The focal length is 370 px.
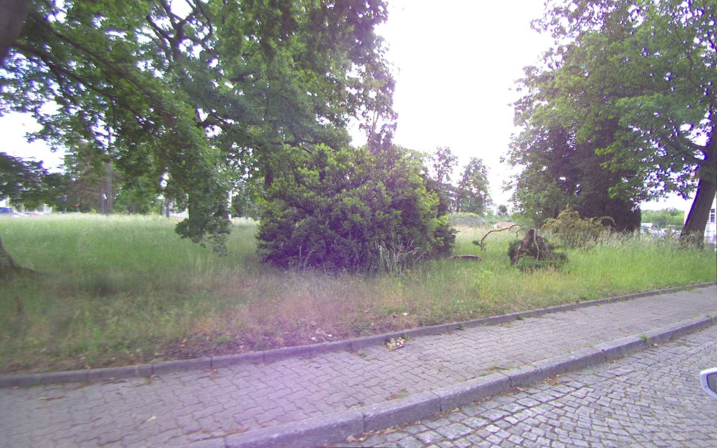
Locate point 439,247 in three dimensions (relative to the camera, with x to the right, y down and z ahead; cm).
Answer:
(300, 78, 1412)

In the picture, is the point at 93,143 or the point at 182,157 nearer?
the point at 182,157

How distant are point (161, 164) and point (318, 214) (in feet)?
12.4

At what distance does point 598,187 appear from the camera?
2133 cm

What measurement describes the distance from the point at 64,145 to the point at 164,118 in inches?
149

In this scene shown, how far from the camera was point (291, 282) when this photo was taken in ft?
23.5

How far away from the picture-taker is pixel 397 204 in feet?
34.5

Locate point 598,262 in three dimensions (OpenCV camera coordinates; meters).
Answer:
(5.47, 0.79, 8.47)

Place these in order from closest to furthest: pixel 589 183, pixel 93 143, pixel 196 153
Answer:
pixel 196 153, pixel 93 143, pixel 589 183

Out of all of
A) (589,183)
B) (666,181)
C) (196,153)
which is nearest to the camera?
(196,153)

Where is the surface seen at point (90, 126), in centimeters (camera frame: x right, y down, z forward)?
(-621, -221, 845)

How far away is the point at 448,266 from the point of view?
30.3 ft

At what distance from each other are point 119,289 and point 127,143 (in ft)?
10.4

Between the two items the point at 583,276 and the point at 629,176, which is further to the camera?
the point at 629,176

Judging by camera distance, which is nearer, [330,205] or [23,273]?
[23,273]

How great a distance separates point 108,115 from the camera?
7.99 metres

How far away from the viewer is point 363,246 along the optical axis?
9.54m

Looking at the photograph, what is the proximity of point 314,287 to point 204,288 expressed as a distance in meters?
2.07

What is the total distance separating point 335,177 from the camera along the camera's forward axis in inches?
450

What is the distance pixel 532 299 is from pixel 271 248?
7.02 m

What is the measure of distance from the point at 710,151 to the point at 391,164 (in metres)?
15.9

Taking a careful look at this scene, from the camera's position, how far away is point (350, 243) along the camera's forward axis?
930cm

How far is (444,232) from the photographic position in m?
13.6
